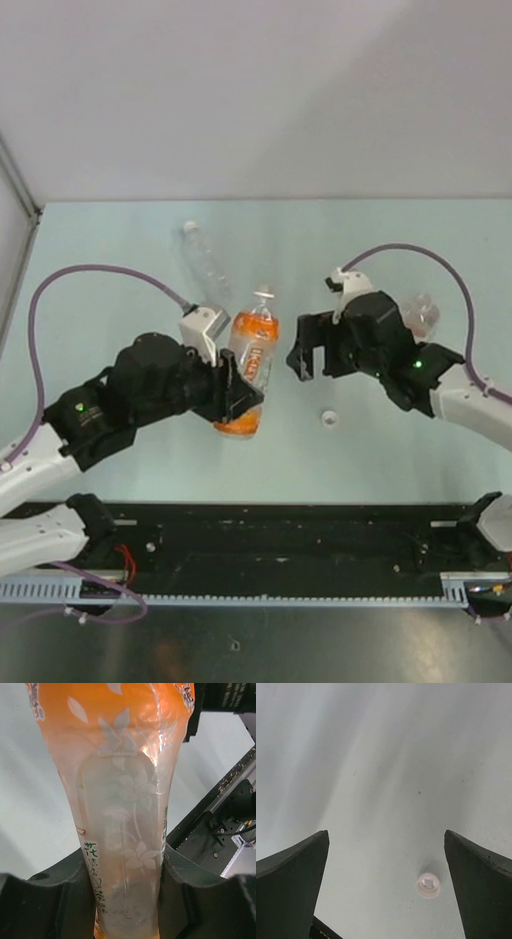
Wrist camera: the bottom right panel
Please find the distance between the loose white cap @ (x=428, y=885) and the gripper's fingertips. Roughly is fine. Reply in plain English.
The gap between the jaw tips and the loose white cap @ (x=428, y=885) is about 16 centimetres.

